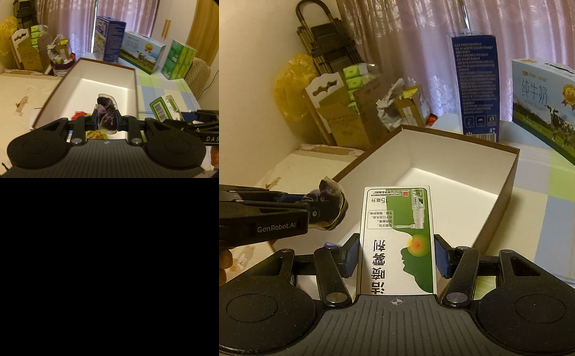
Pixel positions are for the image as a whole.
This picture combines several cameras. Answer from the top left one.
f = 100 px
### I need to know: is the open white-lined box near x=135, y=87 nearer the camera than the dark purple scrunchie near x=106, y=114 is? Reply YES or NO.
NO.

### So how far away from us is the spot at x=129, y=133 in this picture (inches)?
2.8 in.

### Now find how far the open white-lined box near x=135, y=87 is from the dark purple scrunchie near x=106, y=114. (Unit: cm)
23.2 cm.

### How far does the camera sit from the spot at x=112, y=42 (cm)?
47.1 cm.

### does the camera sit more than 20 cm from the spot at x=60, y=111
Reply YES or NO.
YES.

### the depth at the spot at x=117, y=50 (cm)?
51.6 cm.

